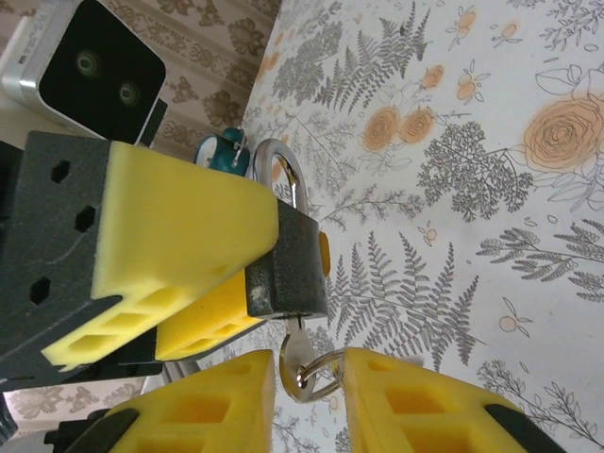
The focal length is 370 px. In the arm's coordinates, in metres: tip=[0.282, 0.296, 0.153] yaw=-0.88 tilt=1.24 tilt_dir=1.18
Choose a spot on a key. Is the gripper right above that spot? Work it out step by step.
Key: at (294, 354)
Spot straight below the gripper: (309, 366)
Error right in the image: about 0.001 m
Error up in the image: about 0.002 m
Image right, in the arm's axes = (cos(yaw), sin(yaw)) = (cos(-0.88), sin(-0.88)) = (0.637, -0.771)
Image up, in the arm's axes = (-sin(yaw), cos(yaw)) = (0.771, 0.637)
Move = error right * image right + error up * image up = 0.001 * (0.637, -0.771) + 0.002 * (0.771, 0.637) = (0.002, 0.001) m
New position = tip + move = (0.282, 0.296) + (0.002, 0.001) = (0.284, 0.297) m
Distance to move = sqrt(0.002^2 + 0.001^2) = 0.002 m
Lined up (within 0.02 m)? 0.002 < 0.02, so yes
